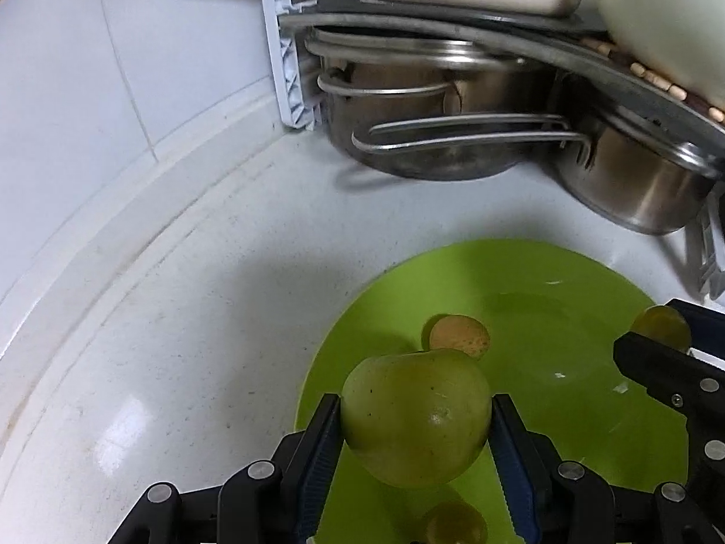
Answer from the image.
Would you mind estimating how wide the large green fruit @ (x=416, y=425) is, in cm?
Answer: Approx. 4.5 cm
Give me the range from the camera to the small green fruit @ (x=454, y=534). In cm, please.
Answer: Approx. 11.5 cm
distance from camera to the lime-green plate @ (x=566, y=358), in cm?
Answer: Approx. 18.2 cm
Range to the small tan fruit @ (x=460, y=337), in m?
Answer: Approx. 0.163 m
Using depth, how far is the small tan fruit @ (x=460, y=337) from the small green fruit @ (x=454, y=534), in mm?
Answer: Approx. 86 mm
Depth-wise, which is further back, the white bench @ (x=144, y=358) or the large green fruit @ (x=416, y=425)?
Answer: The white bench
